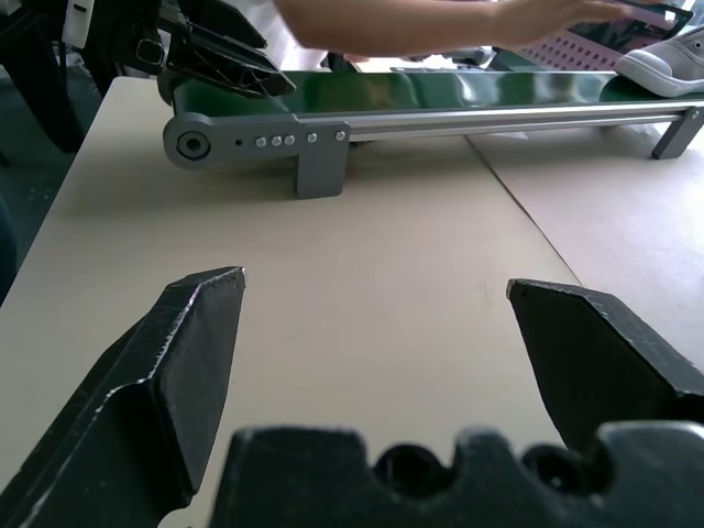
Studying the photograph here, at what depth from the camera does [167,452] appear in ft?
0.200

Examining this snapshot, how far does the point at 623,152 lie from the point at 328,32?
0.356 metres

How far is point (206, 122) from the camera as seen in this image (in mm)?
258

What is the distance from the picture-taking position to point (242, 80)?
281mm

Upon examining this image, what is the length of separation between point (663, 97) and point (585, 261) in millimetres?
254

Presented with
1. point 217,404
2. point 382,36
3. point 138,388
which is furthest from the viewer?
point 382,36

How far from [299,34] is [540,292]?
38.8 centimetres

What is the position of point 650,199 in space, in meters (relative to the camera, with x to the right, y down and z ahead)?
(0.301, -0.065, 0.428)

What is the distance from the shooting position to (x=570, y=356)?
80 millimetres

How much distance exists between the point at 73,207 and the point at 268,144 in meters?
0.134

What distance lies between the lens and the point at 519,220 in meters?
0.362

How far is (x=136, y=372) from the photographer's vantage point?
0.058 metres

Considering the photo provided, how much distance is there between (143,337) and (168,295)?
11mm

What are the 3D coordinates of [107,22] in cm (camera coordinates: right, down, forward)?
(-12.6, -12.7, 22.5)

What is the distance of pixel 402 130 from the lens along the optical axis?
332 mm

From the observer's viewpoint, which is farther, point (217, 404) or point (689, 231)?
point (689, 231)

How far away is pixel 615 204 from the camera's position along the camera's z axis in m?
0.411

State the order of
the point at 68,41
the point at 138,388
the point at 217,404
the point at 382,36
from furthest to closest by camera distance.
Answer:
1. the point at 382,36
2. the point at 68,41
3. the point at 217,404
4. the point at 138,388

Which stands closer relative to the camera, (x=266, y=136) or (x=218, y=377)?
(x=218, y=377)

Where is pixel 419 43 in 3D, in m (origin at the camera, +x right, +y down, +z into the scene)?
(0.067, -0.205, 0.400)

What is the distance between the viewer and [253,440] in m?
0.049

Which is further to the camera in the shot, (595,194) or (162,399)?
(595,194)

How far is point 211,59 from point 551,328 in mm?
255
